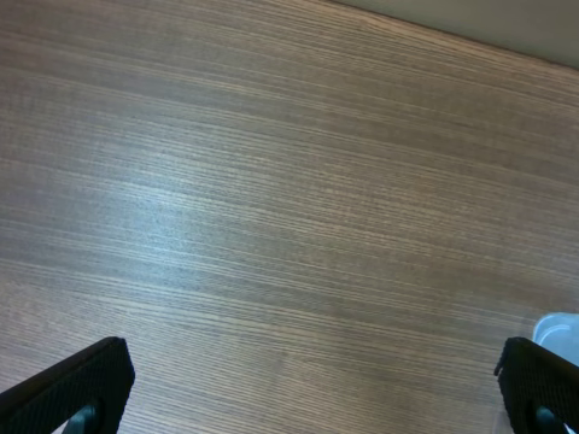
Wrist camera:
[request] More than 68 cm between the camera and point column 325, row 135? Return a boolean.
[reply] False
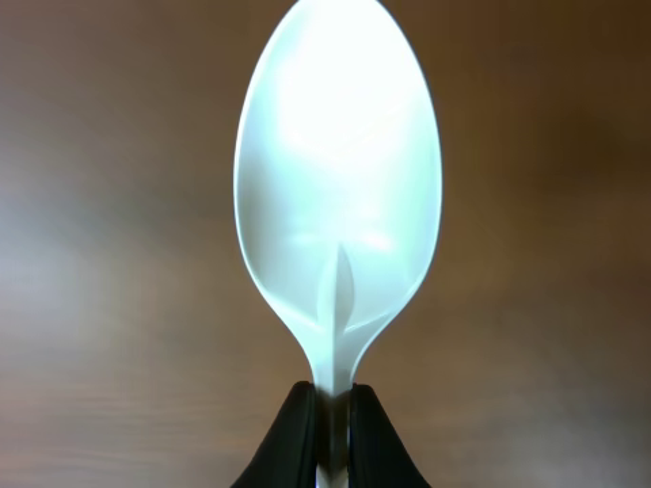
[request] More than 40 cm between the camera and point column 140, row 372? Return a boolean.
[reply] False
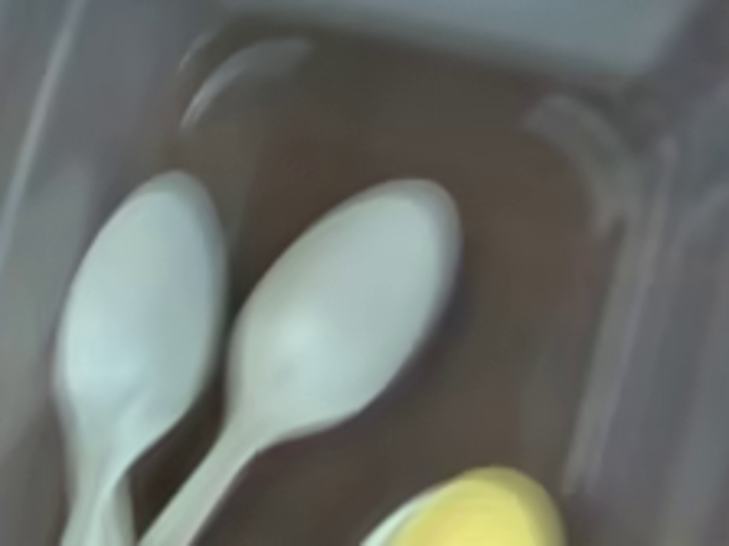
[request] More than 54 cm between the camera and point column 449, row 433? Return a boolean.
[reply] False
